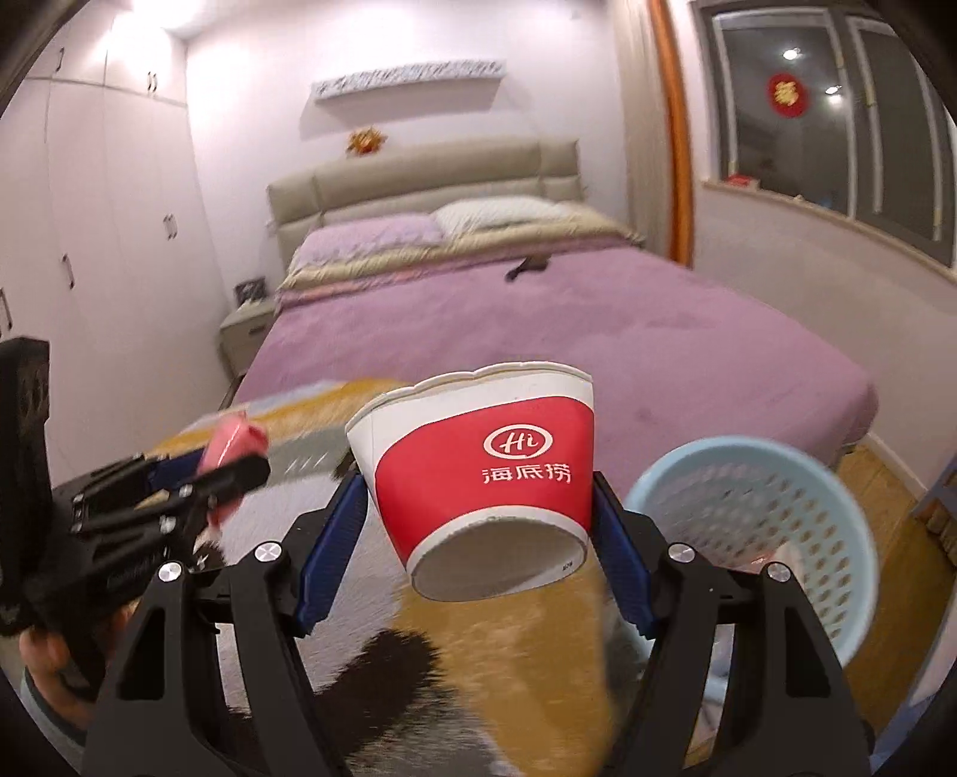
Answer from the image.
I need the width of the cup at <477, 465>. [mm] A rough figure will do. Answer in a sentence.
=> To grasp the cup at <477, 465>, the gripper must open about 70mm.
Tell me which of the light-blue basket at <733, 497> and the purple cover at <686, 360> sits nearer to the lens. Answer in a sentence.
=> Comparing the light-blue basket at <733, 497> with the purple cover at <686, 360>, the nearer to the camera is the light-blue basket.
